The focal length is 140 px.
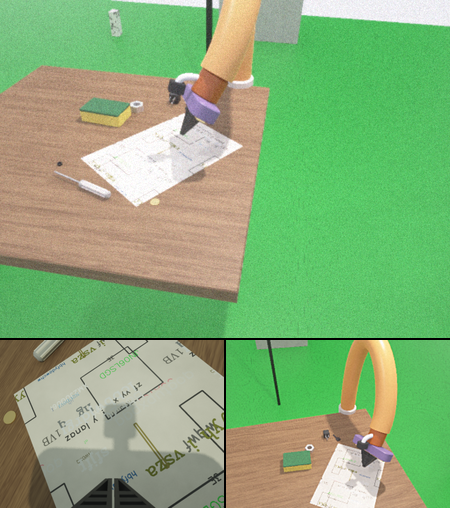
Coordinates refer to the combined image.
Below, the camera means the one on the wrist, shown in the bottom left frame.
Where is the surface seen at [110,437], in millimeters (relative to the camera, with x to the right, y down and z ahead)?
(-2, 14, 148)

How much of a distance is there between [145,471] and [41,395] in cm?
15.7

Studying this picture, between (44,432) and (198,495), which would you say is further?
(44,432)

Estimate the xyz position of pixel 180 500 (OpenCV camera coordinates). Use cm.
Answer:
(5.7, 6.4, 11.8)

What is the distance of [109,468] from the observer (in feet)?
0.453

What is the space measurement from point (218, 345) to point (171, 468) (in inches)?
5.67

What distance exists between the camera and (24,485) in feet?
0.496

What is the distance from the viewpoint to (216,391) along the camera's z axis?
0.140 metres

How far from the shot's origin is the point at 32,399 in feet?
0.611

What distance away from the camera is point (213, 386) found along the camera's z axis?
0.142m

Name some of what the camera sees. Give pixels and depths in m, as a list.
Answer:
- coin (9,417): 0.182 m

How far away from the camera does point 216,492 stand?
0.115 meters

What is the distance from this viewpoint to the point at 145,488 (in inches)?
4.96

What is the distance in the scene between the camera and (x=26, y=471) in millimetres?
156

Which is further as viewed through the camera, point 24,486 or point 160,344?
point 160,344

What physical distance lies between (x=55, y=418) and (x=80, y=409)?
0.106ft

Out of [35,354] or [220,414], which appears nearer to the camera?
[220,414]

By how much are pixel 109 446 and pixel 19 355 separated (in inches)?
8.09
